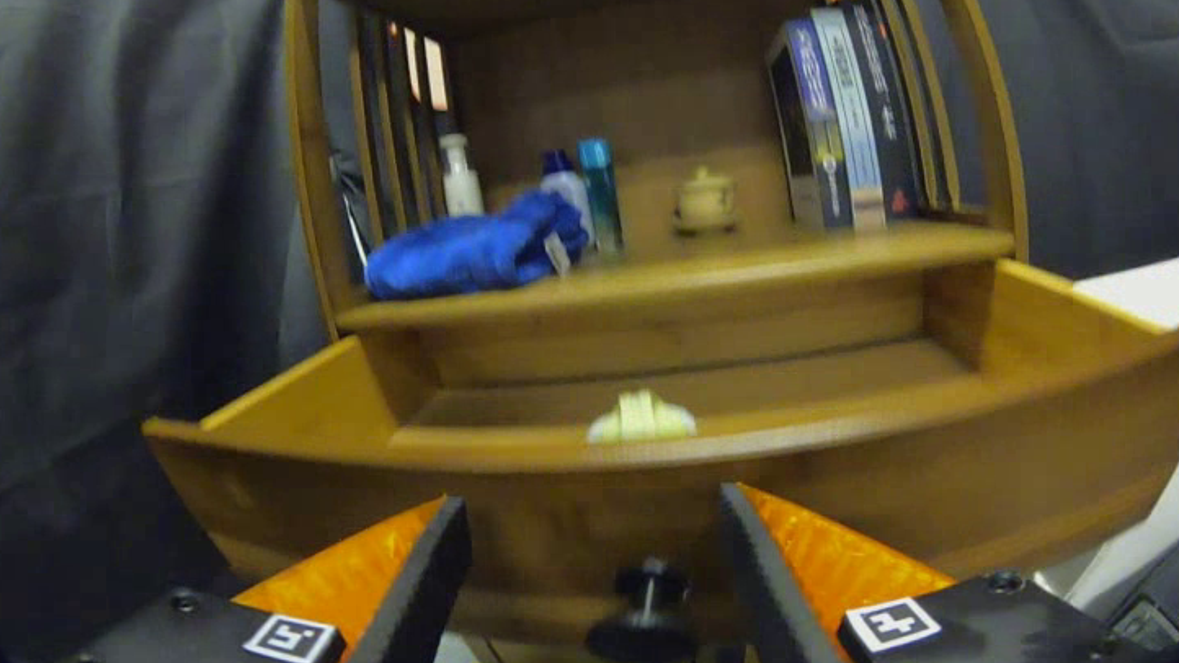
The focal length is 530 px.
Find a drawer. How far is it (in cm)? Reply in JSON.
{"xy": [978, 435], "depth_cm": 13.7}
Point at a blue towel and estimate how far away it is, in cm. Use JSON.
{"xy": [456, 255], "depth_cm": 43.4}
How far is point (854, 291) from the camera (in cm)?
45.3
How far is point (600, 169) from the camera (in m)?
0.633
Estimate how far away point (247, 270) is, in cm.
96.2
